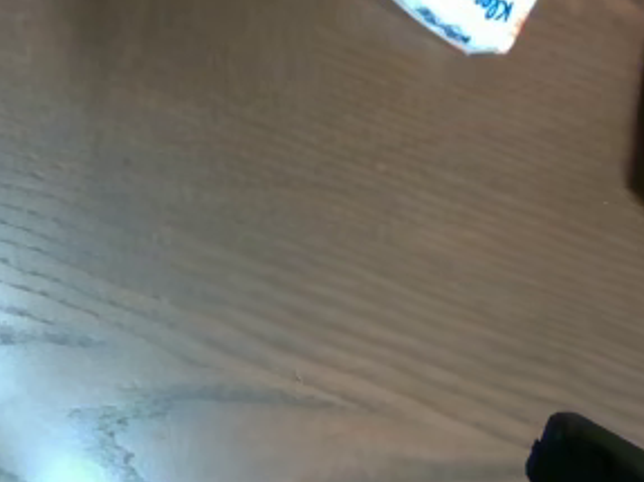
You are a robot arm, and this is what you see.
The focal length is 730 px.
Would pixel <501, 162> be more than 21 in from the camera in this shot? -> No.
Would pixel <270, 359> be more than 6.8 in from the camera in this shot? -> Yes.
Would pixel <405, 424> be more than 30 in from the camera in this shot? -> No.
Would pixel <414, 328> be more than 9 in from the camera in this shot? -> Yes.
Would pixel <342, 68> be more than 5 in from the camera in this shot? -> Yes.
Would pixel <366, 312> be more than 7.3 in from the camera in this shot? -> Yes.
